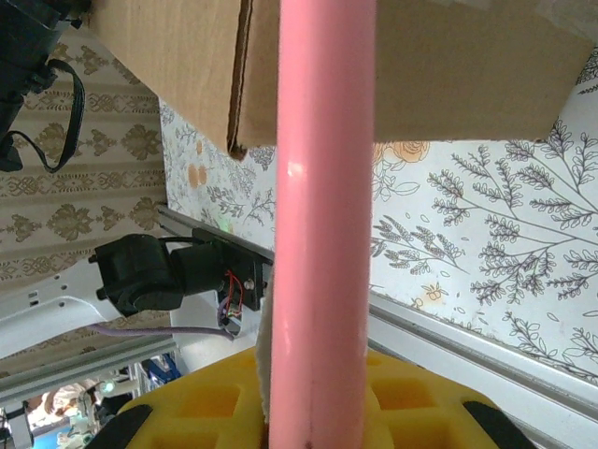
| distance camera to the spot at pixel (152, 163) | 73.0 cm |
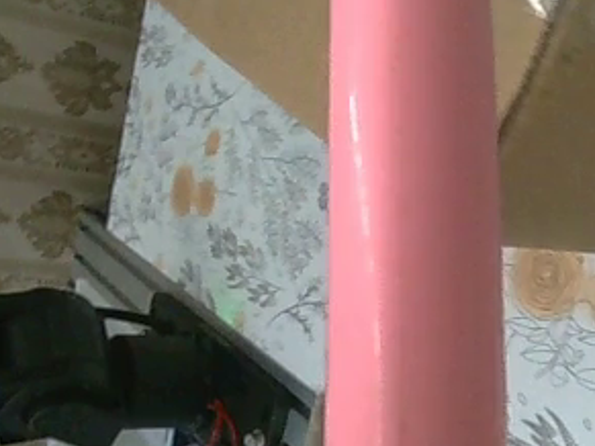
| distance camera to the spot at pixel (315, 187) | 47.7 cm |
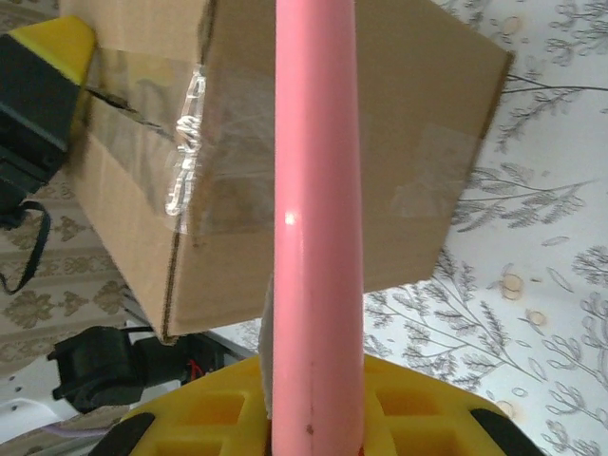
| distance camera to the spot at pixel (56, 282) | 67.9 cm |
